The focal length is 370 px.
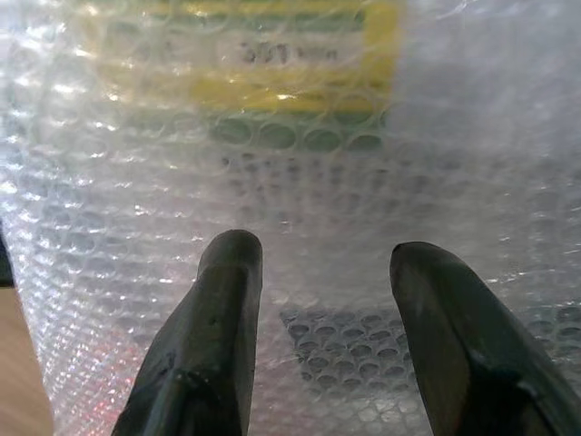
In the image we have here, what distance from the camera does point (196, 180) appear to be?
0.346ft

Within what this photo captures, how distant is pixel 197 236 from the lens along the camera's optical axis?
0.119 metres

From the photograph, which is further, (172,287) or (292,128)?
(172,287)

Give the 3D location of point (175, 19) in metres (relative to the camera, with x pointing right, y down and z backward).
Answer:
(-0.026, -0.044, -0.082)

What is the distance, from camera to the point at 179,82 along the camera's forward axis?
0.090 m

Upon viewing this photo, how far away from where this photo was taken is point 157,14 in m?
0.081

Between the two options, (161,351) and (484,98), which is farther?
(484,98)

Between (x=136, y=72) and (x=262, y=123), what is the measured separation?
0.032 meters

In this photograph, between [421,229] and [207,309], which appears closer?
[207,309]

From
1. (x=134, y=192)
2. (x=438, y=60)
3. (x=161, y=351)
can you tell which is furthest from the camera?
(x=134, y=192)

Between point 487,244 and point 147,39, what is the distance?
0.109 metres

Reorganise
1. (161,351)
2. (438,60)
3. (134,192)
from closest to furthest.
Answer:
(161,351) < (438,60) < (134,192)

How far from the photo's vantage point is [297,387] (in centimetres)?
15.1

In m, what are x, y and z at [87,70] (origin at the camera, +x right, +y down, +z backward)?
(-0.050, -0.036, -0.091)

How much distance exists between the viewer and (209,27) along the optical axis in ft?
0.271

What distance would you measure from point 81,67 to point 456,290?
9.9 centimetres

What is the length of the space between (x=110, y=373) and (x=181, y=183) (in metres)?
0.112

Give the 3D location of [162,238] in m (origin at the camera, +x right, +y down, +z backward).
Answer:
(-0.041, 0.006, -0.120)

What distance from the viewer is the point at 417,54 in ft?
0.269

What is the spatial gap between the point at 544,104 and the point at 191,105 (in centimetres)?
8.5

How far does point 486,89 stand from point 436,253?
4.0 cm

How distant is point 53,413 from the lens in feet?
0.671

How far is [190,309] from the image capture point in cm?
6.4
